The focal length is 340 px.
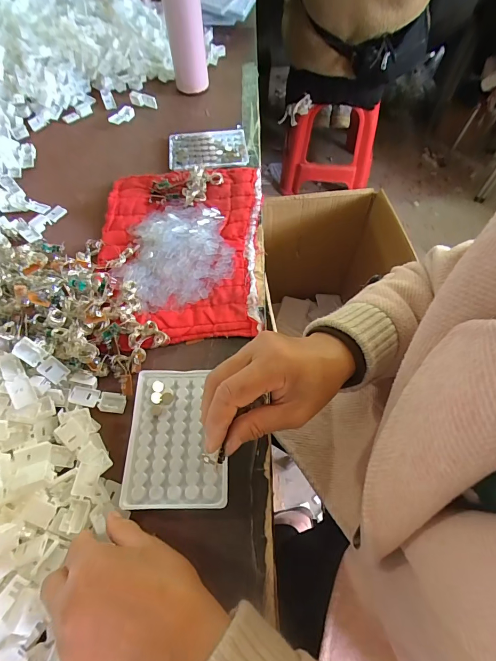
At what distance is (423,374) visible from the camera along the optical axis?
0.228 m

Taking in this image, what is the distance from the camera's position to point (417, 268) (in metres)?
0.372

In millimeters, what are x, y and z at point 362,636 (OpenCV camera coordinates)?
(122, 325, 361)

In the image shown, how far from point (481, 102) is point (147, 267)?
66.29 inches

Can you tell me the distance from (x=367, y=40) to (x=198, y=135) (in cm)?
93.2

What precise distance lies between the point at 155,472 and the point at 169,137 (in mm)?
557

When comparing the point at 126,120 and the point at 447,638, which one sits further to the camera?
the point at 126,120

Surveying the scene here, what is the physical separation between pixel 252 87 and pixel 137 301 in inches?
20.83

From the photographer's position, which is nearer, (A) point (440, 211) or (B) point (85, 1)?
(B) point (85, 1)

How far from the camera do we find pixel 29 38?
24.59 inches

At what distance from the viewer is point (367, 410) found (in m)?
0.422

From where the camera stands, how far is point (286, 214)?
873 mm

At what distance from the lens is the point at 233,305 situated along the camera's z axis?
0.427 m

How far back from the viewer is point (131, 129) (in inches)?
25.05

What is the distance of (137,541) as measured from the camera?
0.250m

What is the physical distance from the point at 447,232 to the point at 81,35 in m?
1.581

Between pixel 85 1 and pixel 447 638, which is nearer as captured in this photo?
pixel 447 638

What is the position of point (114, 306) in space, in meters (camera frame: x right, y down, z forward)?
(-0.161, -0.029, 0.410)

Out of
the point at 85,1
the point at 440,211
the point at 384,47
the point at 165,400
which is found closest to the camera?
the point at 165,400

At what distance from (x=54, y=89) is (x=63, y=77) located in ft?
0.105

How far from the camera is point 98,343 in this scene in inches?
15.31

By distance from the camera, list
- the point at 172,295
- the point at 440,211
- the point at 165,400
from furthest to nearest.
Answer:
the point at 440,211 > the point at 172,295 > the point at 165,400

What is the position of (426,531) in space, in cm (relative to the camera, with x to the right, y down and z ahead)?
(11.8, 13.3, 22.4)
